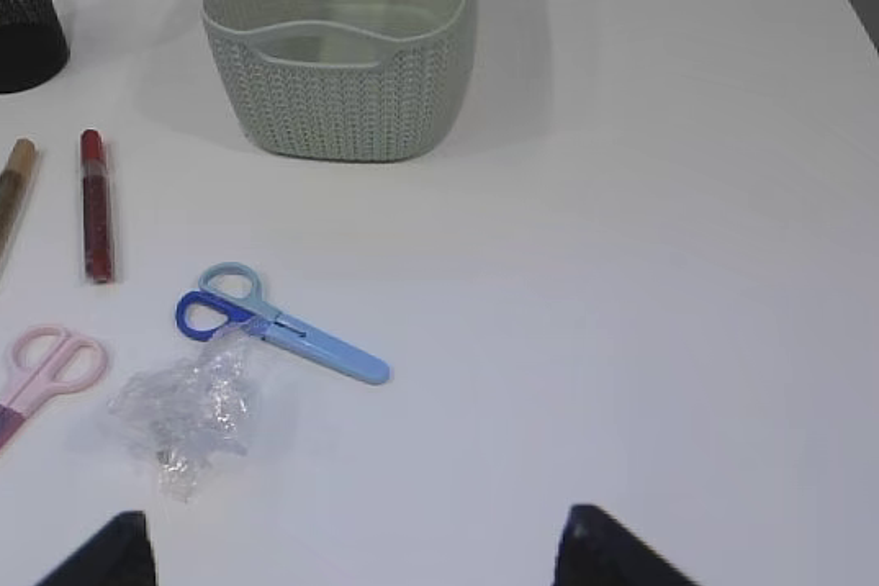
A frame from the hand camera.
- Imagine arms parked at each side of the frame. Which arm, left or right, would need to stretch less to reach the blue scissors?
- left
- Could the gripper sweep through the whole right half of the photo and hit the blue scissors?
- no
